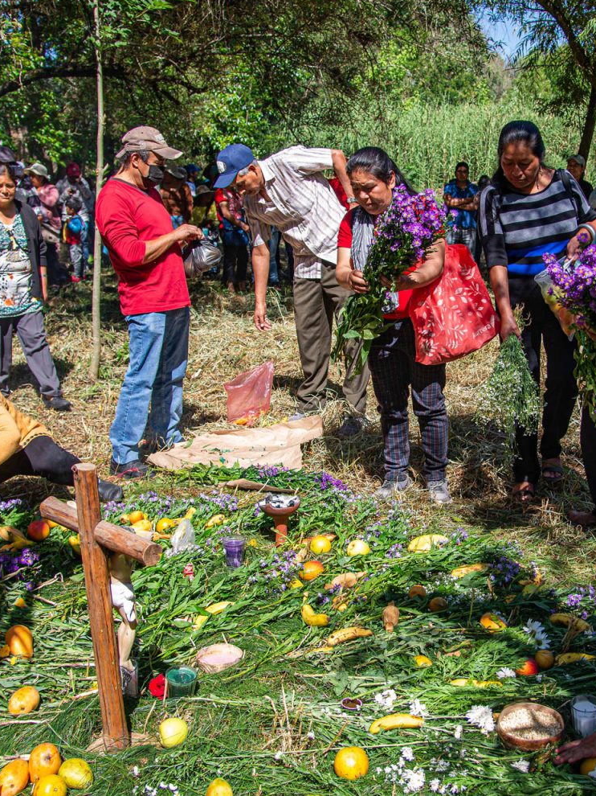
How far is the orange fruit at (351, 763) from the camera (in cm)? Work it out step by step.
Edge pixels: (333, 763), (369, 763)
Actual size: about 12.7 cm
Size in the image = 369 - 333 = 36 px
Focal length: about 790 px
Distance = focal length * actual size / size in the image = 790 * 12.7 / 36 = 278.7 cm
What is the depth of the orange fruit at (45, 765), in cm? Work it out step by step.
Edge pixels: (36, 746), (36, 783)
Actual size: about 13.4 cm
Size in the image = 783 - 746 = 37 px
Distance = focal length * actual size / size in the image = 790 * 13.4 / 37 = 286.1 cm
